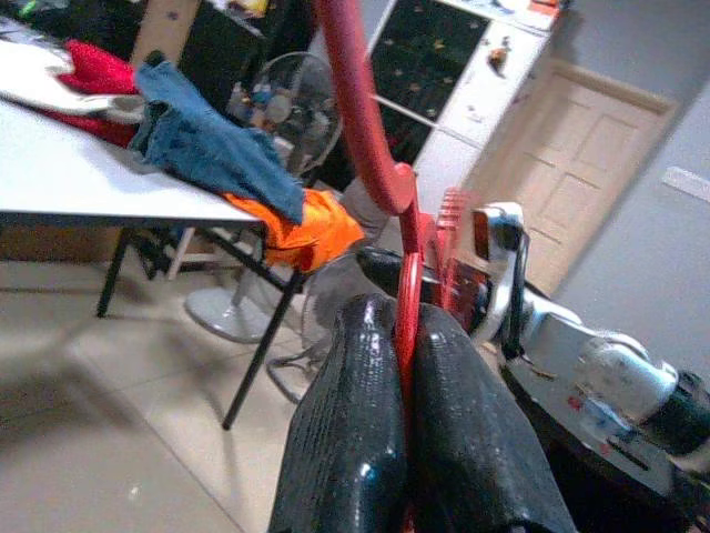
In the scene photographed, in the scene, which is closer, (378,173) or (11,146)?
(378,173)

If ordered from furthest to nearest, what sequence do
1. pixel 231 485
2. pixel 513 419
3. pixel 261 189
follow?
pixel 231 485 > pixel 261 189 > pixel 513 419

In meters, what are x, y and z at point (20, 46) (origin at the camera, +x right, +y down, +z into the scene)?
(-0.719, -0.468, 0.954)

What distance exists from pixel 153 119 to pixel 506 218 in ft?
1.894

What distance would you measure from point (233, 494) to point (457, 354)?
4.054 feet

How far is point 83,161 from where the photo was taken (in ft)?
2.044

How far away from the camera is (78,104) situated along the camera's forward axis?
2.456ft

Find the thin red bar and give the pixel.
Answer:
(362, 111)

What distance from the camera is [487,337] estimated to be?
0.349 meters

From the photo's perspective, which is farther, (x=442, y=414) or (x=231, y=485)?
(x=231, y=485)

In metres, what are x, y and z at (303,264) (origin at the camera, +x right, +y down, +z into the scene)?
(-0.122, -0.003, 0.994)

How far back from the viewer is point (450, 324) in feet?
0.266

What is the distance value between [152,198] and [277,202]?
0.782 ft

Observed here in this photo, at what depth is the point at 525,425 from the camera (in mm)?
63

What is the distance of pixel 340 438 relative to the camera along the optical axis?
5.8 centimetres

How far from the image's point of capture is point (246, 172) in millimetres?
812

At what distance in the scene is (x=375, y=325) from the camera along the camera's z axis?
0.078m
